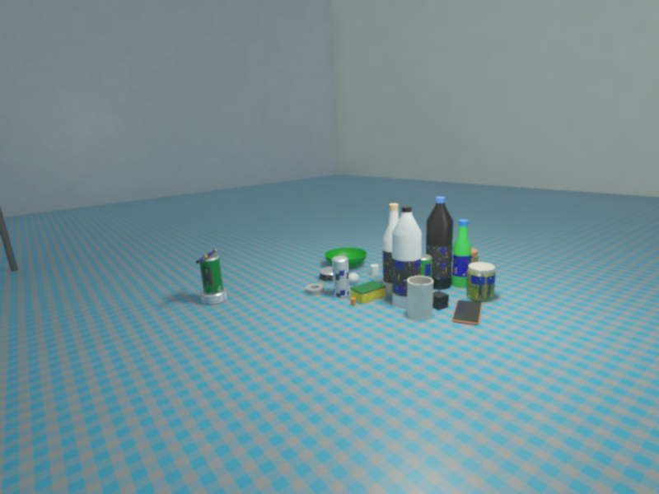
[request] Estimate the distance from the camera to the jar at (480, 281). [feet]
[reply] Around 4.0 feet.
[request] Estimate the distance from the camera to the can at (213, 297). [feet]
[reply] Around 4.3 feet.
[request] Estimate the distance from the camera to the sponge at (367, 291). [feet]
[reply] Around 4.2 feet.
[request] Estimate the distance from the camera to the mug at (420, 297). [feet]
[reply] Around 3.7 feet.
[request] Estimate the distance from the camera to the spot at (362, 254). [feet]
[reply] Around 5.5 feet.
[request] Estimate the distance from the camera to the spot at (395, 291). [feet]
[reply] Around 4.0 feet.
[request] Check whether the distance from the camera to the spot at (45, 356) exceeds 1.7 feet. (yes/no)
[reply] Yes
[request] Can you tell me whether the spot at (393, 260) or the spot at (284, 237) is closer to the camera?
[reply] The nearer one is the spot at (393, 260).
